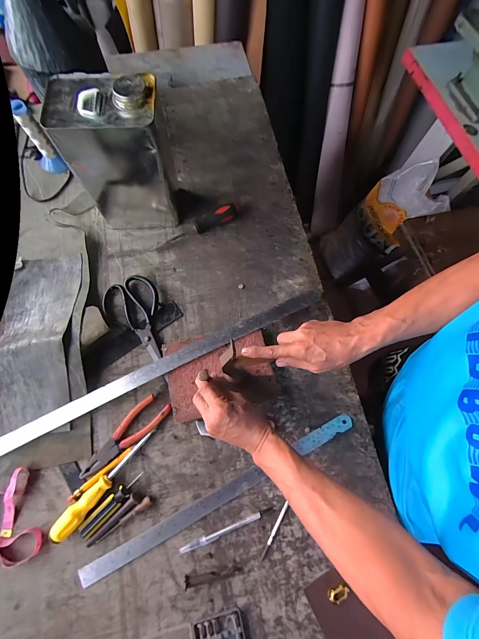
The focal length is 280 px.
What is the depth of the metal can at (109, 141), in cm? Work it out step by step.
Edges: (111, 74), (111, 228)
True span ~ 27.5 cm
Apparent span = 228 - 74 = 154 px
Distance = focal length * true span / apparent span = 280 * 27.5 / 154 = 50.0 cm
